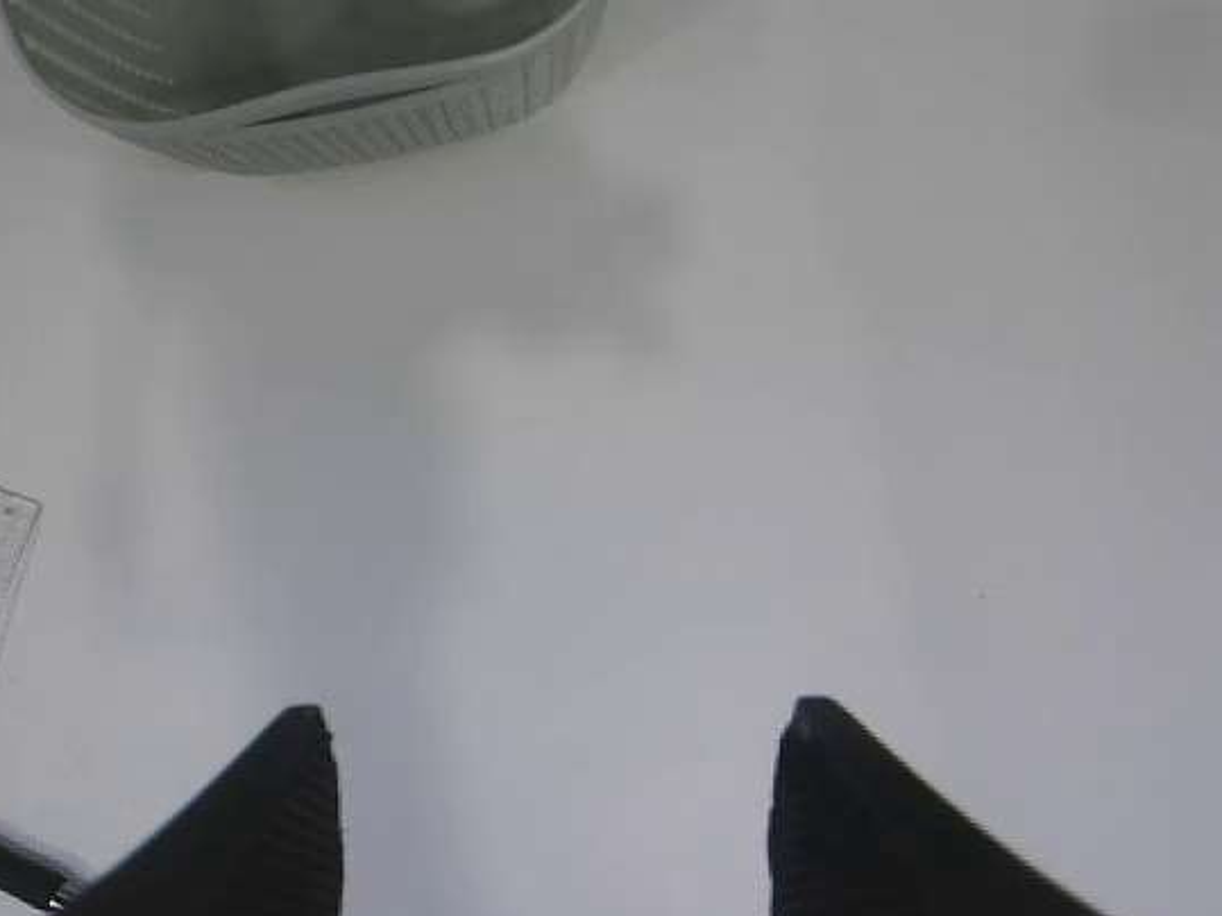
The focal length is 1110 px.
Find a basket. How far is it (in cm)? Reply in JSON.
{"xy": [329, 94], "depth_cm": 24.5}
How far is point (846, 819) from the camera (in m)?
0.09
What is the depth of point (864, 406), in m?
0.34
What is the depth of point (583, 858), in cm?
34.8
